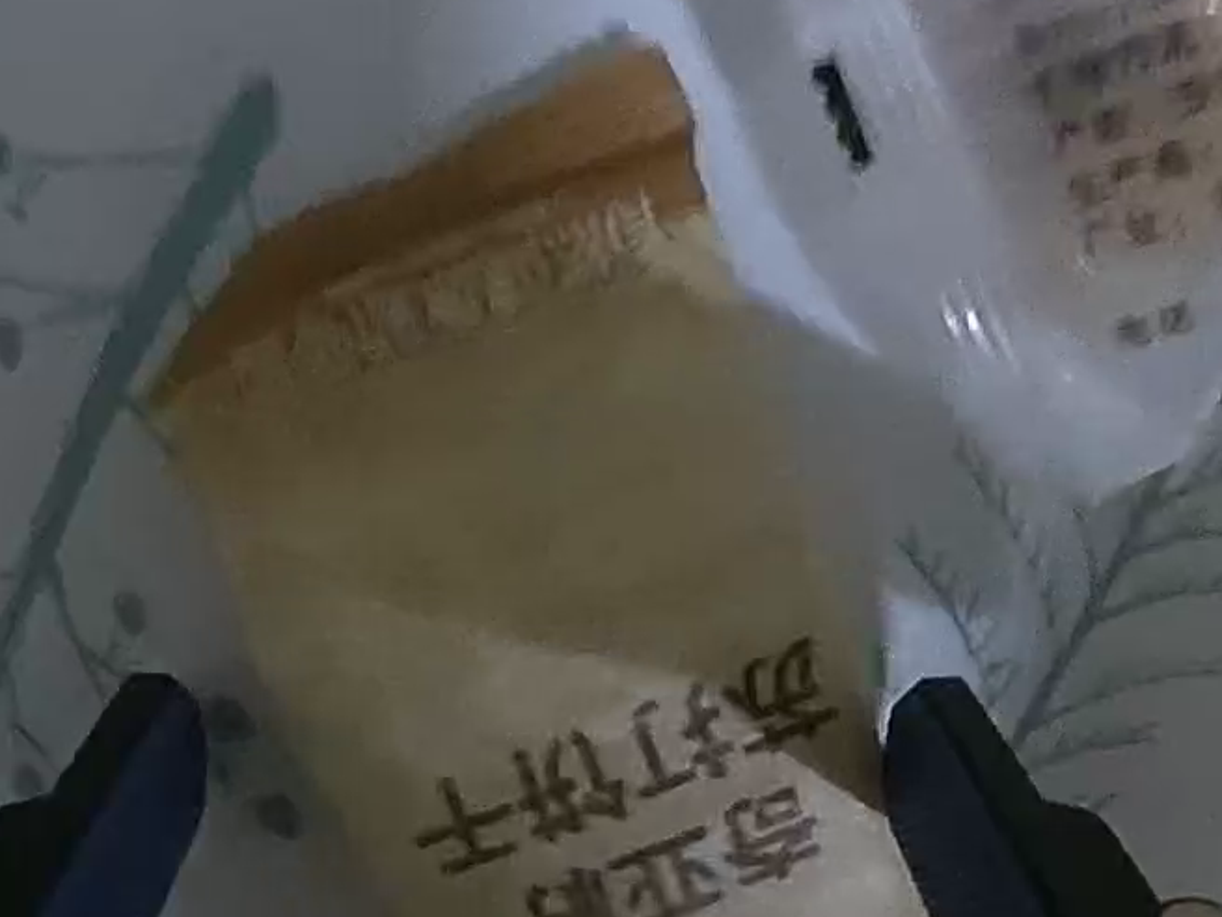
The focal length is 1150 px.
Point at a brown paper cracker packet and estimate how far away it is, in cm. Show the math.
Location: (479, 444)
Endpoints: (302, 757), (812, 556)
Span in pixels = √((812 − 302)² + (757 − 556)²) = 548 px
Actual span ≈ 5.5 cm
Distance from the camera = focal length × actual span ÷ span in pixels = 1150 × 5.5 ÷ 548 = 11.5 cm
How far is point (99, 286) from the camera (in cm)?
12.1
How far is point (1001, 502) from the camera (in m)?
0.126
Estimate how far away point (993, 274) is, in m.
0.096
